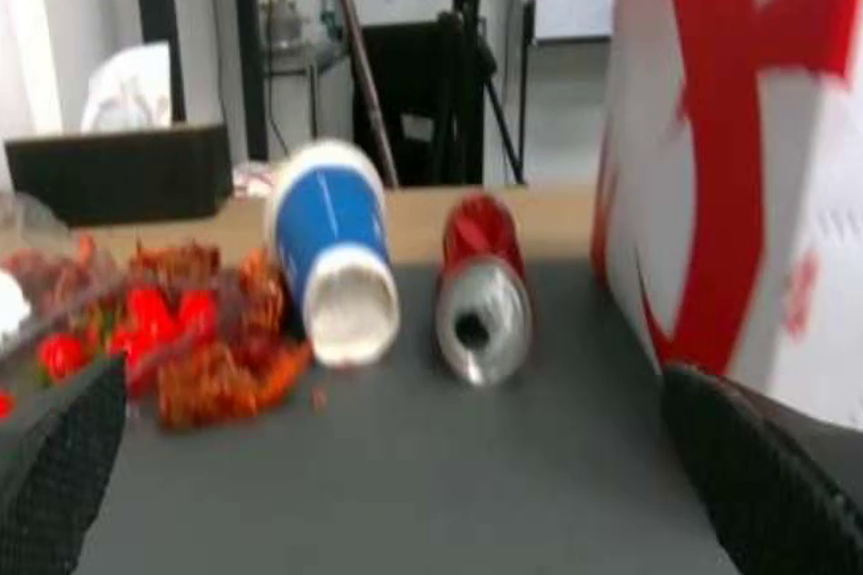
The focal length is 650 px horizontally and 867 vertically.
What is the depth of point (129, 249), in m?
0.650
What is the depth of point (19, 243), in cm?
47.1
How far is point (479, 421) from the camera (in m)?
0.338
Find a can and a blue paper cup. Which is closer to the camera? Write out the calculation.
Can: pixel (482, 292), depth ≈ 36.5 cm
Blue paper cup: pixel (323, 208), depth ≈ 41.8 cm
Compare the depths: 36.5 < 41.8
Closer to the camera: can
